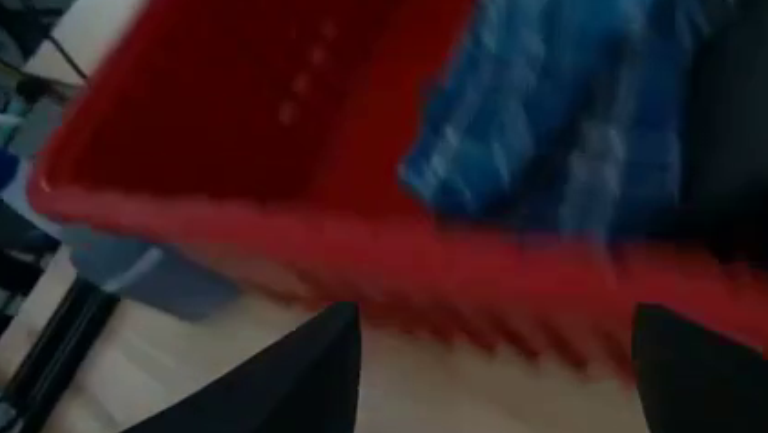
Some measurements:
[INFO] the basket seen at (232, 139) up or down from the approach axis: down
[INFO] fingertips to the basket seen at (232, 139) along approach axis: 38.0 cm
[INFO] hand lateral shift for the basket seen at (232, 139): 18.5 cm to the left
